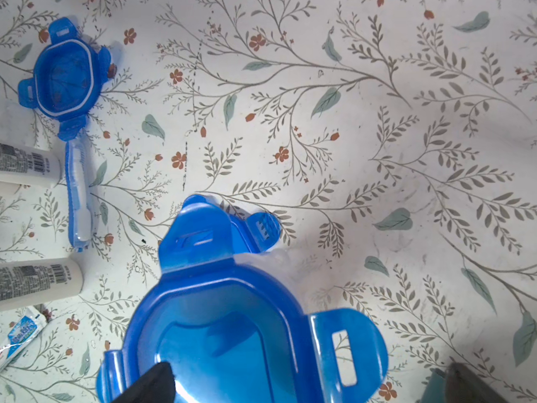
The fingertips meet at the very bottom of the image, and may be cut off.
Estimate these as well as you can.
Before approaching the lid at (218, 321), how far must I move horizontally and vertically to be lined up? 3.7 centimeters to the left / 0.6 centimeters up.
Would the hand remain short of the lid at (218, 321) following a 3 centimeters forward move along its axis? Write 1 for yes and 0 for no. 0
